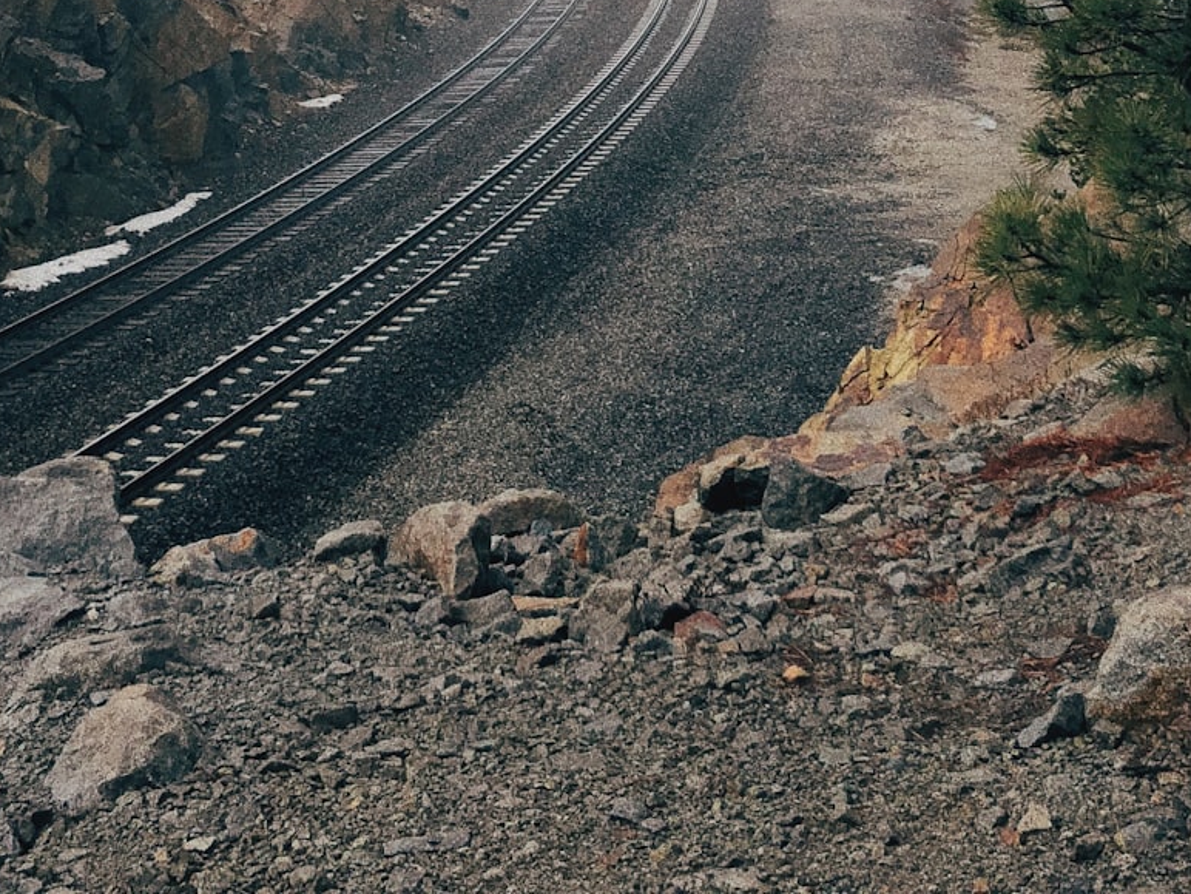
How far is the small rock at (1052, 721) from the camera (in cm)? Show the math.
Endpoints: (1015, 737), (1087, 717)
Actual size ≈ 36.5 cm
Size in pixels = √((1087 − 1015)² + (737 − 717)²) = 75 px
Focal length ≈ 1380 px
Distance from the camera = focal length × actual size / size in pixels = 1380 × 36.5 / 75 = 671.6 cm
